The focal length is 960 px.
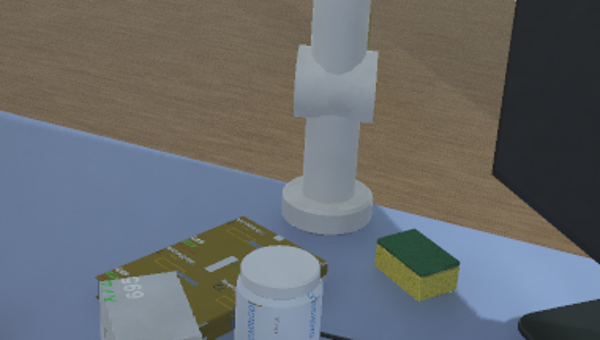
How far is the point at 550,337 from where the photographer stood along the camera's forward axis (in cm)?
103.7

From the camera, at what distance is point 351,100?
116.5 cm

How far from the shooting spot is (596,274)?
117.9cm

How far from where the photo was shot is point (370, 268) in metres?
1.170

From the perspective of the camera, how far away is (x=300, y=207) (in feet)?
4.036

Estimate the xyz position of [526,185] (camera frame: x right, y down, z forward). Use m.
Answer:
(0.276, 0.020, 1.154)

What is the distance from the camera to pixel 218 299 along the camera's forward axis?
3.441 feet

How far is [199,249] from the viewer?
1142mm

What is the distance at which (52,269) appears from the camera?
3.732 ft

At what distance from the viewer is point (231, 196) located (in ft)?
4.331

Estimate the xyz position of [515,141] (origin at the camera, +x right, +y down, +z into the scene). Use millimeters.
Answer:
(265, -34, 1166)

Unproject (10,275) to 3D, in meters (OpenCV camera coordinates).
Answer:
(-0.323, 0.117, 1.122)
